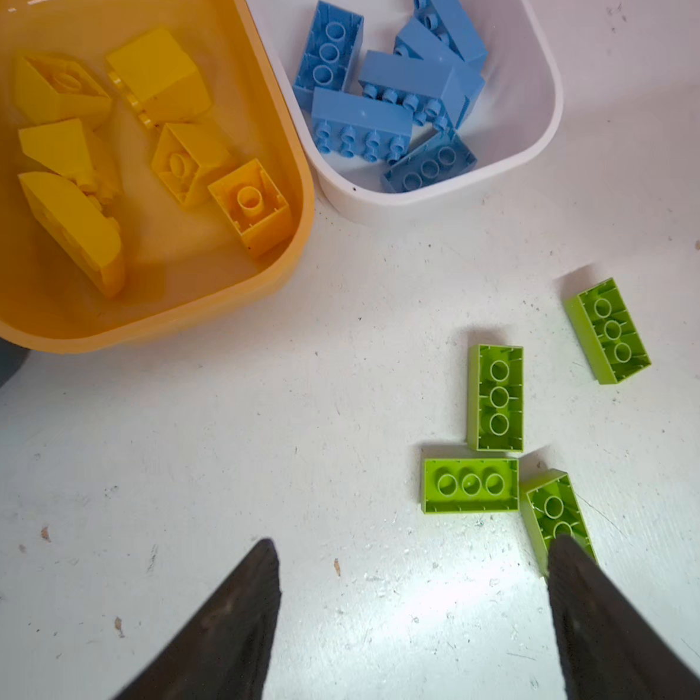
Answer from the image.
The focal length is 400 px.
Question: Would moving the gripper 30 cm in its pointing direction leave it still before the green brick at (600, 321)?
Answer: No.

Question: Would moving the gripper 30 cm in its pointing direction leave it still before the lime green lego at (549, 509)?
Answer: No.

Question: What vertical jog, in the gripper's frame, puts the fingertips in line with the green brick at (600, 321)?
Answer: 2.9 cm down.

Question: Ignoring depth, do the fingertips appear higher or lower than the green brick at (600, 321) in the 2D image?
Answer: Lower.

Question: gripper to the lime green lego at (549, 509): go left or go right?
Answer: Right.

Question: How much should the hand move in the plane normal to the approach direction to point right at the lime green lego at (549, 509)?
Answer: 9.5 cm right, 12.3 cm down.

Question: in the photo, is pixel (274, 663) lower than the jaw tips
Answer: Yes.

